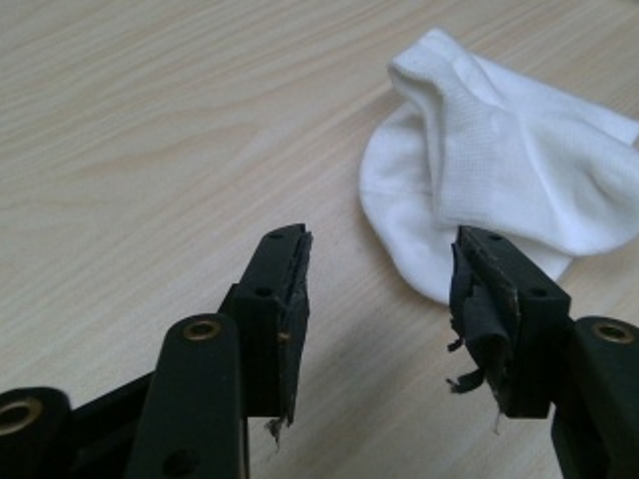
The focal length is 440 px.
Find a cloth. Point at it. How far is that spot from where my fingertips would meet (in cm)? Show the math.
Where the fingertips would meet: at (382, 268), depth ~ 11.4 cm
Cloth: at (502, 156), depth ~ 13.6 cm
Forward = object depth - fingertip depth = 13.6 - 11.4 = 2.2 cm
Right of the fingertips ~ 3.9 cm
Down from the fingertips ~ -3.4 cm
Straight-line distance = sqrt(forward**2 + right**2 + down**2) = sqrt(2.2**2 + 3.9**2 + (-3.4)**2) = 5.6 cm
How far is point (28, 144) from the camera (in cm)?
16.3
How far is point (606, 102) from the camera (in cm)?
18.4
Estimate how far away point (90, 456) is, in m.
0.058
